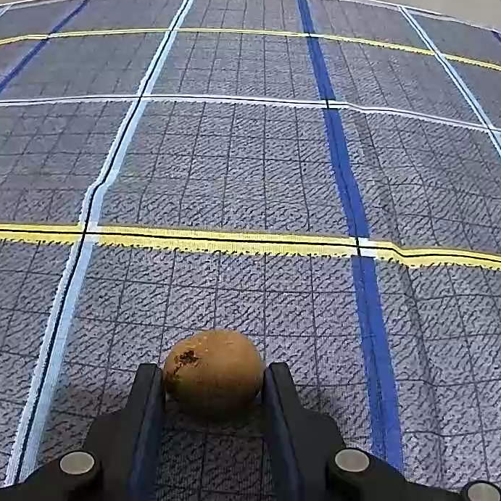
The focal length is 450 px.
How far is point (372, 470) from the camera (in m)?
0.071
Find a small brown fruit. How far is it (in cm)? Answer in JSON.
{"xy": [212, 371], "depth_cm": 11.0}
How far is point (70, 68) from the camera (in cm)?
27.0
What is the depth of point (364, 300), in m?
0.147
